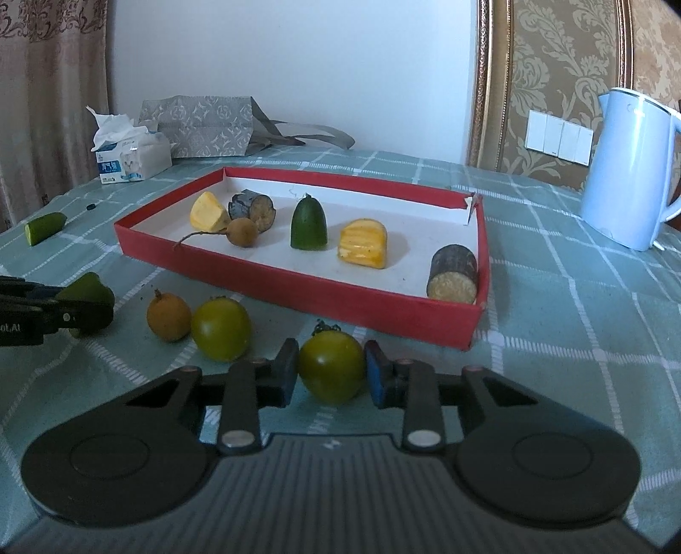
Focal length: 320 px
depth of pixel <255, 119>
~53.8cm.
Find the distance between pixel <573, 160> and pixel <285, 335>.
~73.8cm.
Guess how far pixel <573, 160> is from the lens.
~53.7cm.
